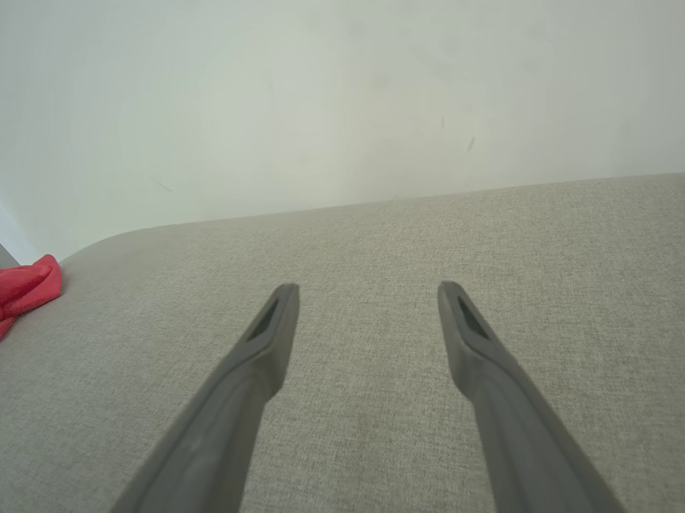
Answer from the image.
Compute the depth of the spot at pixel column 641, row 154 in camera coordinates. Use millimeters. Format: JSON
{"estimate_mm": 359}
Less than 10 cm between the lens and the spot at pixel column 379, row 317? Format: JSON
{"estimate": false}
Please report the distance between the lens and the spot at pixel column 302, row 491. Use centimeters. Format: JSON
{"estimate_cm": 13.3}
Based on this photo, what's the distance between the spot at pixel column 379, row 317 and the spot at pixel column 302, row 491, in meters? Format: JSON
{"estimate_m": 0.088}
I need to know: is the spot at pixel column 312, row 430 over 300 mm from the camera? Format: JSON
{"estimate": false}
